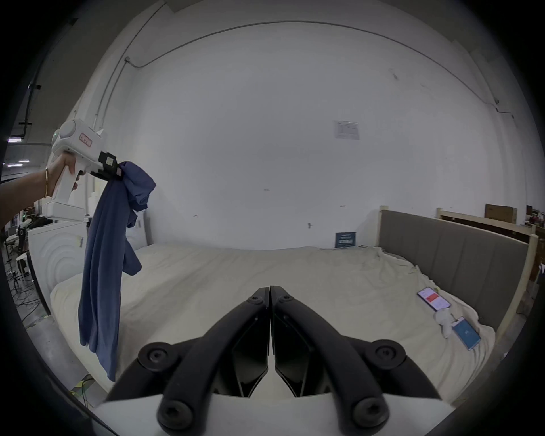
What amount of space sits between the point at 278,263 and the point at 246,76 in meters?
1.643

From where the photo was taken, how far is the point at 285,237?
4.200ft

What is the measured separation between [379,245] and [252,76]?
184.8 cm

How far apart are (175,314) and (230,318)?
58.6cm

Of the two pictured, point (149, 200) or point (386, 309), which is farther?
point (149, 200)

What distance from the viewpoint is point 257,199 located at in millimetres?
1270

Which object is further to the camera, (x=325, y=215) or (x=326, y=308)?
(x=325, y=215)

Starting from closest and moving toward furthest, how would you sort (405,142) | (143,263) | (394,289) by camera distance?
(394,289) < (143,263) < (405,142)

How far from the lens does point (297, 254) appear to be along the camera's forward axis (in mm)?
1090

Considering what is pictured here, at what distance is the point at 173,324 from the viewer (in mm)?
394

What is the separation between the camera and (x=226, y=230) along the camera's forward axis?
132.8 cm

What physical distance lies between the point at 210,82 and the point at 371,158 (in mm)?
1684

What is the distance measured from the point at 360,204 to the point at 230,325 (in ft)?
4.428

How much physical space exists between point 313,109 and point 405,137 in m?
0.920

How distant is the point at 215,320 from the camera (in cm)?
44.9

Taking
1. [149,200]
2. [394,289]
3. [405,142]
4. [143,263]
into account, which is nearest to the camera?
[394,289]

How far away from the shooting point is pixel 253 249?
1317 millimetres

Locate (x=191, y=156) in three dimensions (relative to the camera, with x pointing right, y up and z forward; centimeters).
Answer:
(-74.0, 56.3, 128.4)

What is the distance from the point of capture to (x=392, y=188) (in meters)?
1.130

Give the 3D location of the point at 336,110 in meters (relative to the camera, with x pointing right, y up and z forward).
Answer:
(0.541, 0.914, 1.098)

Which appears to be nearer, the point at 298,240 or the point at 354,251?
the point at 354,251

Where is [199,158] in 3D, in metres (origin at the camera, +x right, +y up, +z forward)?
(-0.654, 0.533, 1.280)

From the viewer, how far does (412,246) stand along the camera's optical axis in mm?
668
